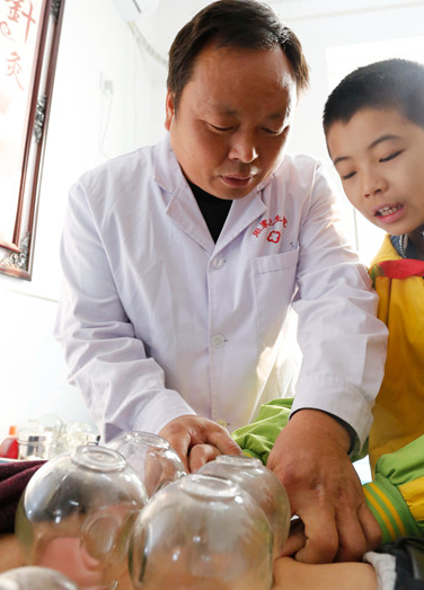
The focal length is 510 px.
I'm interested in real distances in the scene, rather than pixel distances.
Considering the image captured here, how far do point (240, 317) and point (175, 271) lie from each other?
17cm

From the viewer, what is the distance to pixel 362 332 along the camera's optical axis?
829mm

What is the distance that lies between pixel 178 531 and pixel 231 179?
76 centimetres

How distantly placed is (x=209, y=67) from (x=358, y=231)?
1.72m

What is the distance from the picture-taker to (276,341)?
1200 mm

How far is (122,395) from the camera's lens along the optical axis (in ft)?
3.13

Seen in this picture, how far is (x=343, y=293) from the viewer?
36.3 inches

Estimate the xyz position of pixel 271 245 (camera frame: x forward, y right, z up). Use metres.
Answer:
(1.12, 0.13, 0.11)

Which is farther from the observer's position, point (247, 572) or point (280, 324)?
point (280, 324)

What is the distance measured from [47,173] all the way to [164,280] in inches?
37.3

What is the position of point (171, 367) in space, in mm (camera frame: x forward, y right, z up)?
(1114, -86, -155)

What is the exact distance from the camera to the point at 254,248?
1106 mm

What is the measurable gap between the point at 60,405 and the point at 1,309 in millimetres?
463

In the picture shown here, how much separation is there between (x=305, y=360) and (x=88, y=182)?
649mm

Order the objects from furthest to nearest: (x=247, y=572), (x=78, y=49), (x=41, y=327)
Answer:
(x=78, y=49) > (x=41, y=327) > (x=247, y=572)

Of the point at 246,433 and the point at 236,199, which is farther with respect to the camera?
the point at 236,199

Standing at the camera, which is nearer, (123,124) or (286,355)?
(286,355)

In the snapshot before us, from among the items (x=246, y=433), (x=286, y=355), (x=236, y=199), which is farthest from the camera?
(x=286, y=355)

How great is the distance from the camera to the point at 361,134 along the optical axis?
2.91ft

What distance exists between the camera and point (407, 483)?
1.83 ft

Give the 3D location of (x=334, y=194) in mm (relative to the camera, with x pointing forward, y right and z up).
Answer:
(1226, 294, 242)

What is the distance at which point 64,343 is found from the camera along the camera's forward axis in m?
1.09

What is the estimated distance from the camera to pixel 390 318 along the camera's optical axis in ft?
3.01
